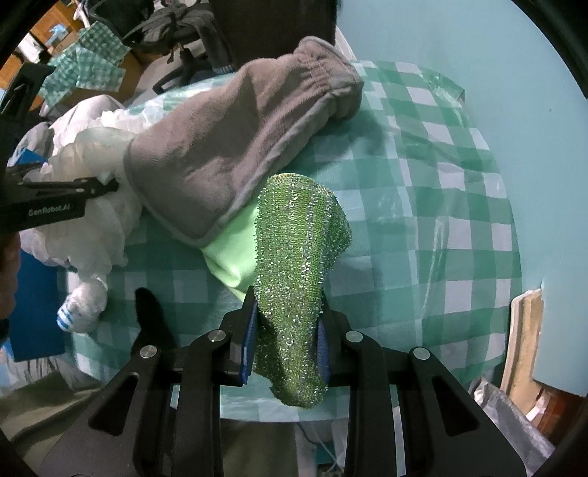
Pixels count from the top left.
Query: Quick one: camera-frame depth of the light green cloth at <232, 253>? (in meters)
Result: around 0.176 meters
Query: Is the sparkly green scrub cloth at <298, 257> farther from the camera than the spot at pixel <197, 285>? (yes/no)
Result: no
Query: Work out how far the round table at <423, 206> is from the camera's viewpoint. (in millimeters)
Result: around 180 millimeters
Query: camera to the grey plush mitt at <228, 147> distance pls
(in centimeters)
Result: around 15.8 centimeters
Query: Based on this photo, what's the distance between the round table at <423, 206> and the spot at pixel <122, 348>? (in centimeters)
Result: around 35.1 centimeters
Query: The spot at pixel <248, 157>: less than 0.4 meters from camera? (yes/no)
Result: yes
